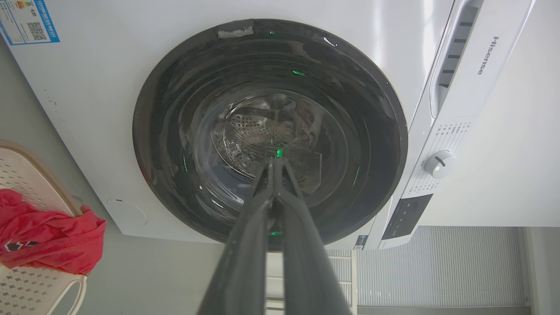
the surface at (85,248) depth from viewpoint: 0.38m
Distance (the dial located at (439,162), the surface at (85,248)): 0.70m
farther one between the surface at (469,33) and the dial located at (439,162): the dial located at (439,162)
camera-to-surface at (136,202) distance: 0.53m
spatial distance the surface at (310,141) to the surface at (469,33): 0.31m
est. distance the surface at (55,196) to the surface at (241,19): 0.41m
